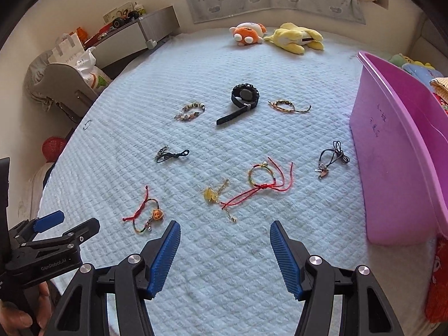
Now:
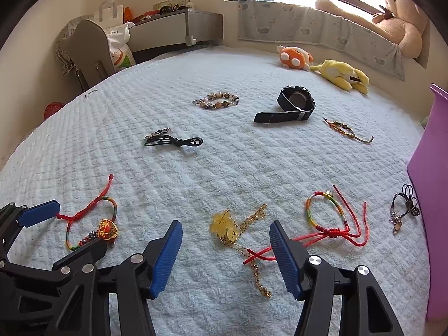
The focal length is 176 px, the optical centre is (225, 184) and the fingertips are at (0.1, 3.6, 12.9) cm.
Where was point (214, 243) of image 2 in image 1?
[207, 203]
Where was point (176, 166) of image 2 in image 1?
[179, 170]
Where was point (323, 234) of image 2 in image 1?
[258, 188]
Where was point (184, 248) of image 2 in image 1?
[195, 209]
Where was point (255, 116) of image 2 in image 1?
[217, 121]
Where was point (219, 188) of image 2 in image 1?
[204, 176]
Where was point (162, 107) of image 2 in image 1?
[155, 128]
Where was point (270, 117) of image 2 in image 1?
[226, 118]
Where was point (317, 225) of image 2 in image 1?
[254, 183]
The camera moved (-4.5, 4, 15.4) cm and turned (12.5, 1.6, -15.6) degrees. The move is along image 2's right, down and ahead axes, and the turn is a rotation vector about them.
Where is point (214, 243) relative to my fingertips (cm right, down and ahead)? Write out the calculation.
Match in image 1: (207, 203)
Lens distortion: too large to triangulate
Estimated depth ≈ 12.7 cm
Right of the camera = (x - centre x) * depth / focal length = (214 - 225) * 12.7 / 176 = -0.8 cm
Down from the camera = (y - centre y) * depth / focal length = (243 - 184) * 12.7 / 176 = 4.3 cm
Offset = (right, down, depth) - fingertips = (-0.8, 4.3, 12.7) - (0.1, 3.6, 12.9) = (-0.9, 0.7, -0.2) cm
Between the fingers? yes
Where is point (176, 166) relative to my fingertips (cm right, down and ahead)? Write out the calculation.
Match in image 1: (179, 170)
Lens distortion: small
Corrected for the turn = (179, 170) rotated by (-12.5, -1.6, 15.6) degrees = (174, 195)
Parallax in y = 195 - 166 = 29 px
Pixels from centre = 195 - 184 = 11 px
Depth = (focal length * move down - pixels from centre * move ahead) / parallax = (176 * 4 - 11 * 15.4) / 29 = (704 - 169.4) / 29 = 534.6 / 29 = 18.4 cm
Right of the camera ≈ -5.3 cm
Down from the camera ≈ -1.9 cm
Offset = (right, down, depth) - fingertips = (-5.3, -1.9, 18.4) - (0.1, 3.6, 12.9) = (-5.4, -5.5, 5.5) cm
Between the fingers? no
